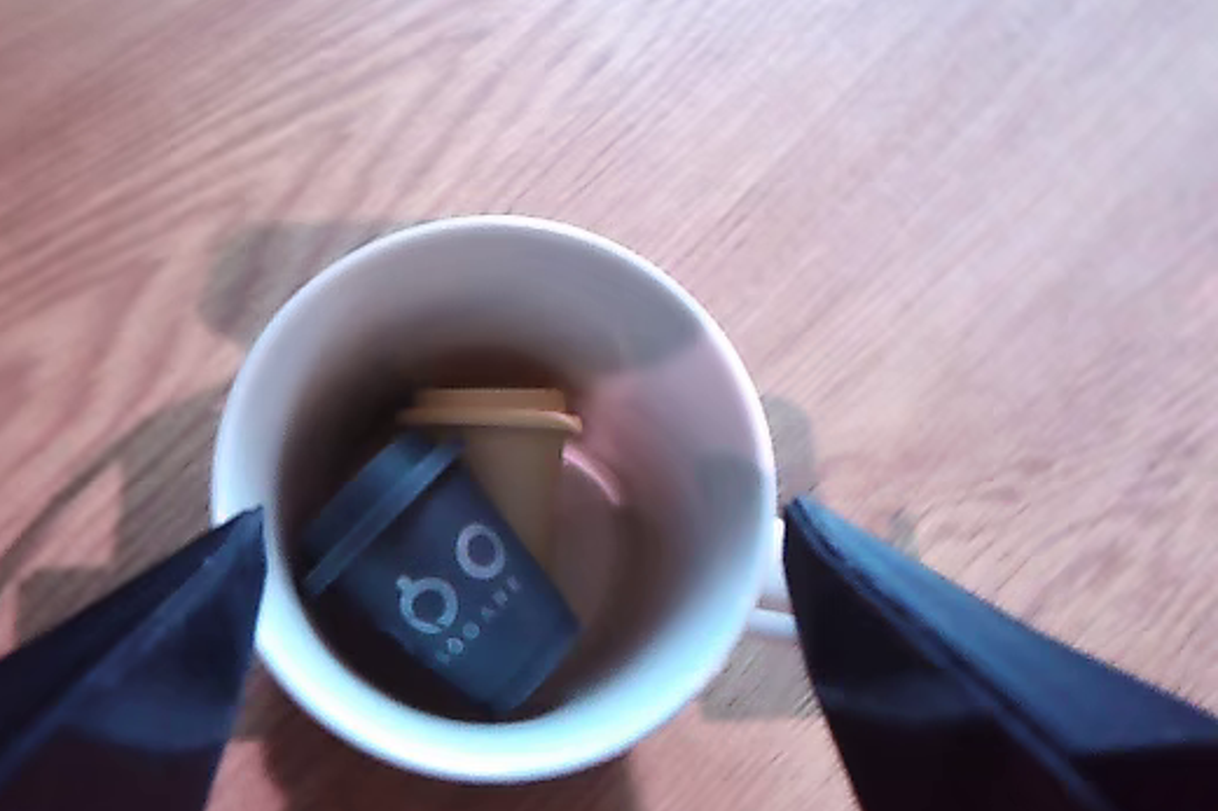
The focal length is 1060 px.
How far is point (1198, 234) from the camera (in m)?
0.262
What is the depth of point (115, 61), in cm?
26.8
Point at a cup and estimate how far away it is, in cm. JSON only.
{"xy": [466, 300], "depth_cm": 18.6}
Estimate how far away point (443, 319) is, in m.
0.191
